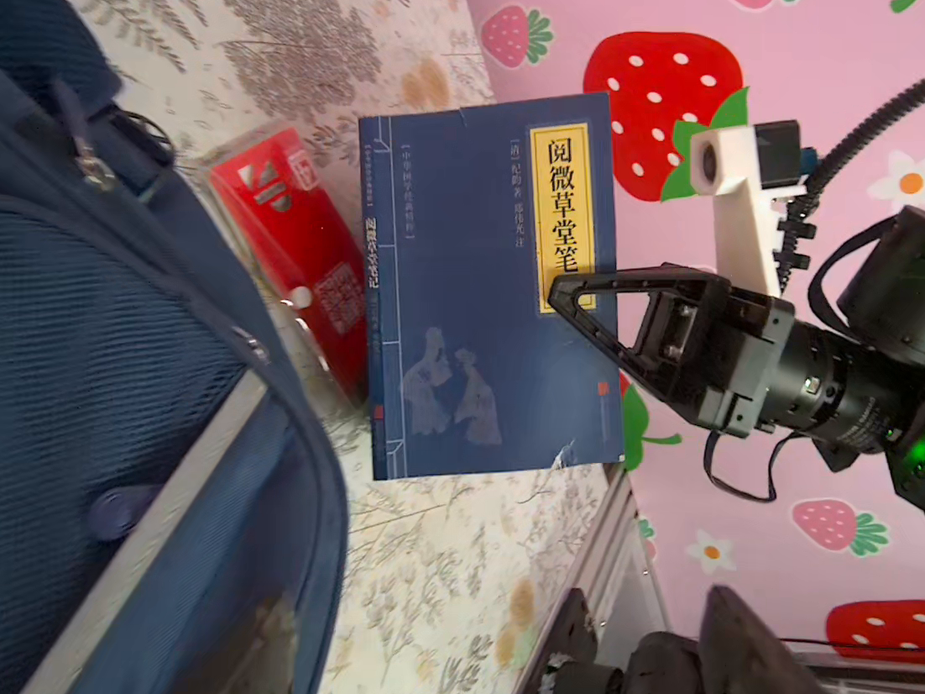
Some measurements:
Operator: To slide the red packet at pixel (269, 189) toward the centre of the photo, which side of it should I push, right or left?
A) right
B) left
Robot: B)
Operator: Suppose the red packet at pixel (269, 189) leans over sideways onto the book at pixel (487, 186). Which side of the red packet at pixel (269, 189) should be propped, right or left, camera's view?
A) right
B) left
Robot: A)
